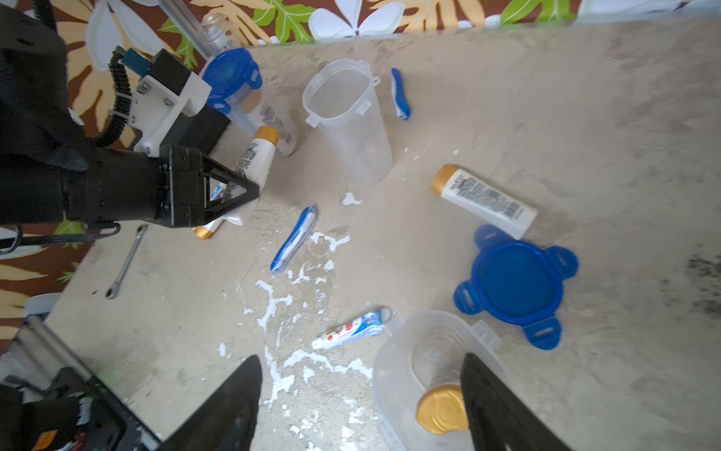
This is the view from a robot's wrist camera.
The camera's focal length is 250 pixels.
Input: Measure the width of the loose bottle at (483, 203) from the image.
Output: Best guess: 1.4 in.
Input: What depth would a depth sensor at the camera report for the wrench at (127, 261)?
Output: 19.4 in or so.
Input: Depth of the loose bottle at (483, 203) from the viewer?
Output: 11.6 in or so.
